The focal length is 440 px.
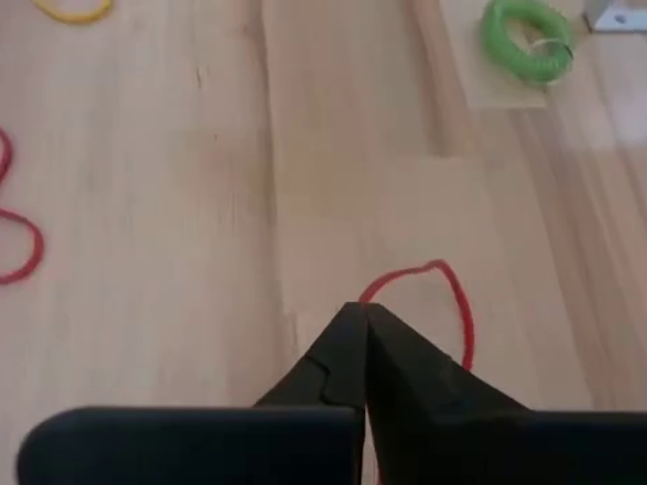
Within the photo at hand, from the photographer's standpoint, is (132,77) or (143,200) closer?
(143,200)

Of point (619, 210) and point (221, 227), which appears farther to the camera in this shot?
point (619, 210)

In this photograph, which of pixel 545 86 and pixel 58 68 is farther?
pixel 545 86

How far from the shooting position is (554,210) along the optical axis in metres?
0.19

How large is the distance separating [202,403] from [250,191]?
0.269ft

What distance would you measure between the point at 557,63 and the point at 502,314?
0.13 meters

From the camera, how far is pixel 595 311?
0.17m

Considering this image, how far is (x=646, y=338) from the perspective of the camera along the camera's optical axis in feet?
0.56

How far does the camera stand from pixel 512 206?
7.40 inches

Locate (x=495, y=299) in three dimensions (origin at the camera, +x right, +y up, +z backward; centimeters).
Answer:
(6.8, -2.3, -17.1)

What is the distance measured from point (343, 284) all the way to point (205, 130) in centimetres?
8.9

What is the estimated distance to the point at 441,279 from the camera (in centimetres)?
17.2

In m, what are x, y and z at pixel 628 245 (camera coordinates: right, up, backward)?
(0.132, -0.001, -0.186)

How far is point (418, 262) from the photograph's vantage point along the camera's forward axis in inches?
6.86

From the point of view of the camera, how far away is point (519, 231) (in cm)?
18.4

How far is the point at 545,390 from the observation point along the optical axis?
0.524 ft

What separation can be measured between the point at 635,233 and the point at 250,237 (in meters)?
0.17

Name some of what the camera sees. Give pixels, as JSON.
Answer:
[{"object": "thin red rubber band", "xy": [463, 307]}]
